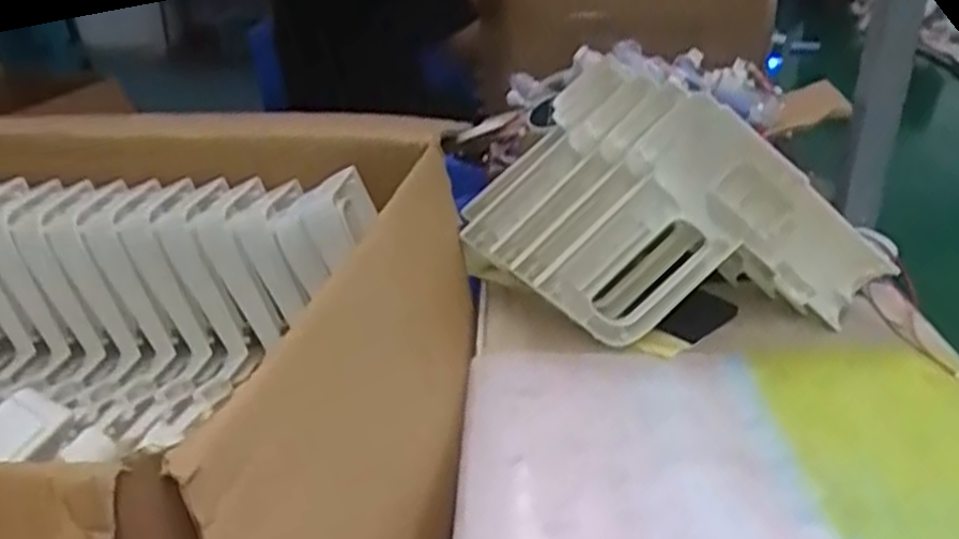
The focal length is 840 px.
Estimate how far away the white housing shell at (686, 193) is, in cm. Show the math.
Edge pixels: (557, 97), (841, 328)
True span ≈ 28.0 cm
Apparent span = √((841 - 557)² + (328 - 97)²) = 366 px
Depth = focal length · true span / apparent span = 840 · 28.0 / 366 = 64.3 cm
